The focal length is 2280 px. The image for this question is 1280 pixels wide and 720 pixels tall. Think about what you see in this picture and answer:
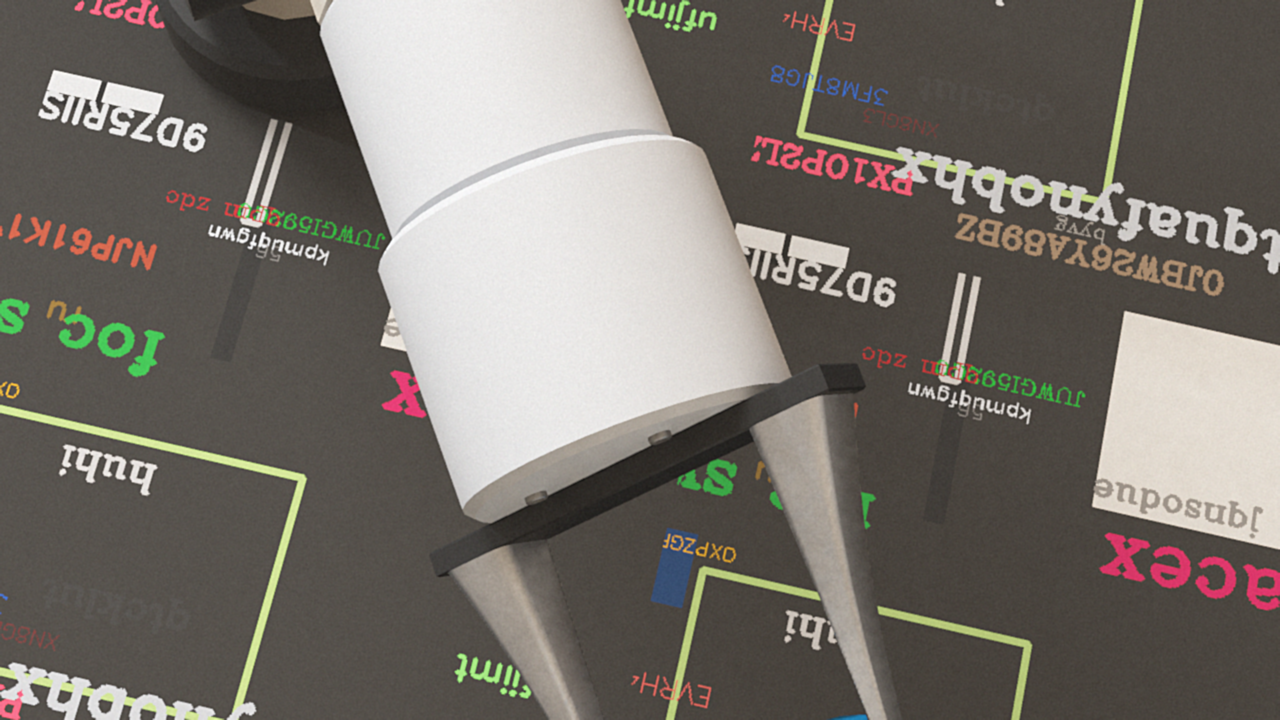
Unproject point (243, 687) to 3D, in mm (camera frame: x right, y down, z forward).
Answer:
(-139, 115, 798)

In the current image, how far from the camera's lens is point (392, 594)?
810mm

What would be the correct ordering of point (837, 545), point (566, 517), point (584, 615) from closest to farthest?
point (837, 545) < point (566, 517) < point (584, 615)

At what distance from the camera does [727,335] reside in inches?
18.44

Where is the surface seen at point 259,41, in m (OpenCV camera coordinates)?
(-0.140, -0.117, 0.838)

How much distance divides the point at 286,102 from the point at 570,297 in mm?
423

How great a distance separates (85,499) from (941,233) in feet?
1.085

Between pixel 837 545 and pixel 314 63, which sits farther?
pixel 314 63

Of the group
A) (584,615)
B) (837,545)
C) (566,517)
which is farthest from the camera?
(584,615)

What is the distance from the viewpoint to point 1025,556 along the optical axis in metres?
0.823

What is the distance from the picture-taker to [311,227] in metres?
0.853

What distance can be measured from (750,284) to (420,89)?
0.081 m

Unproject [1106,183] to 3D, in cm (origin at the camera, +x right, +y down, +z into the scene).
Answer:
(17.8, -6.7, 87.1)

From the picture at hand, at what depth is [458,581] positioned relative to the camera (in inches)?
19.90

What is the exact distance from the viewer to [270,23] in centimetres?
84.1

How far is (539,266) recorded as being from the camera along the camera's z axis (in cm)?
46.2

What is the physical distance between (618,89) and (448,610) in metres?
0.362

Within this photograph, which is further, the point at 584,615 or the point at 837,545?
the point at 584,615

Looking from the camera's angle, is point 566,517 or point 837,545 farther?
point 566,517

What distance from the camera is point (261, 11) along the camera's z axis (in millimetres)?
840

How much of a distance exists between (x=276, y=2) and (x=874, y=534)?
0.291 m

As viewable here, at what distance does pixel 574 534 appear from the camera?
82.0cm

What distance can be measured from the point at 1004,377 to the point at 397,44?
41.4 cm
